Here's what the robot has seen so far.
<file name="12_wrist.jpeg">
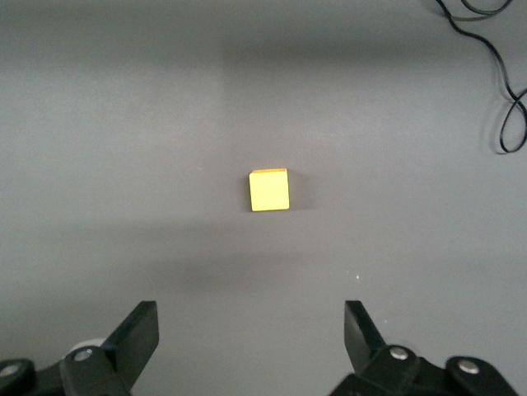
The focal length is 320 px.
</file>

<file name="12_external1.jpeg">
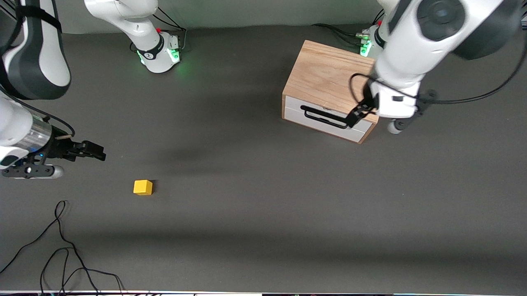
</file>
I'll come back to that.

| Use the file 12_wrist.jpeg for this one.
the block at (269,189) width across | 52 mm |
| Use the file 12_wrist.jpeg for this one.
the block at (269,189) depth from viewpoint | 416 mm |
